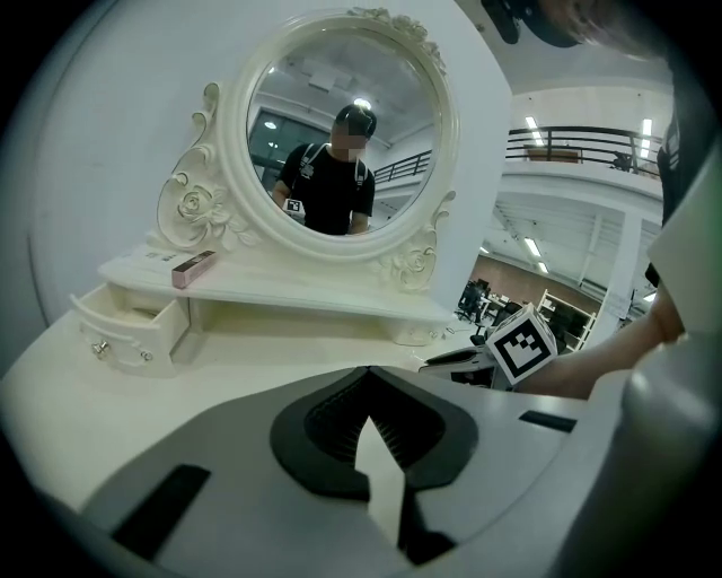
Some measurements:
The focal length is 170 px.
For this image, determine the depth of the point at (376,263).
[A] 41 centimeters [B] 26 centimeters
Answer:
[A] 41 centimeters
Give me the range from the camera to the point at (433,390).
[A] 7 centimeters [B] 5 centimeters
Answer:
[A] 7 centimeters
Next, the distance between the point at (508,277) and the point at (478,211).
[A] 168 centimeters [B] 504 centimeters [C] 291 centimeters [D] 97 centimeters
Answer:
[B] 504 centimeters
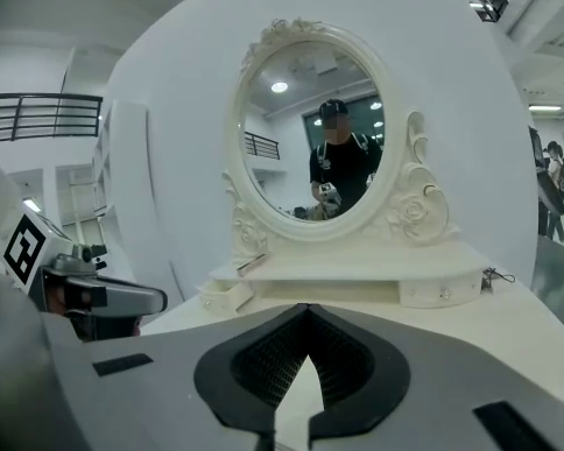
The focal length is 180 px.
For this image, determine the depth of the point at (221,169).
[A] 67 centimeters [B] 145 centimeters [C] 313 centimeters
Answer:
[A] 67 centimeters
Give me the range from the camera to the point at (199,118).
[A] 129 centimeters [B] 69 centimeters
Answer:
[B] 69 centimeters
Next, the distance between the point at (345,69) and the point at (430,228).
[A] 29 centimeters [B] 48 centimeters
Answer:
[B] 48 centimeters
